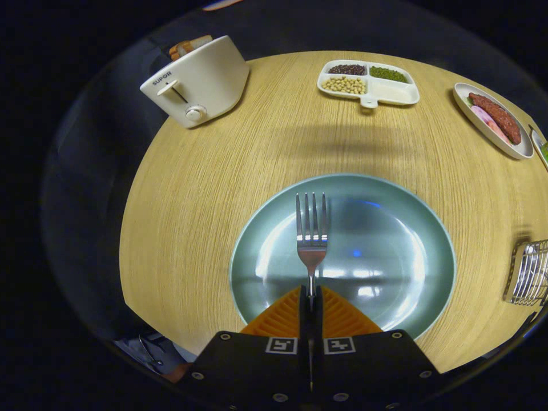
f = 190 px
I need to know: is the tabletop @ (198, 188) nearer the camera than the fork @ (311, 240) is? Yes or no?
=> No
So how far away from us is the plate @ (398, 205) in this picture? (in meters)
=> It's roughly 0.148 m from the lens.
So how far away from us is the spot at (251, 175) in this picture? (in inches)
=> Roughly 9.4 in from the viewpoint.
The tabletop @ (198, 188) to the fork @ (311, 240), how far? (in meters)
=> roughly 0.192 m
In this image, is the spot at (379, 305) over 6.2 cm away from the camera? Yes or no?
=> Yes
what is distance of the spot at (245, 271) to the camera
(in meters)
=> Looks like 0.181 m.
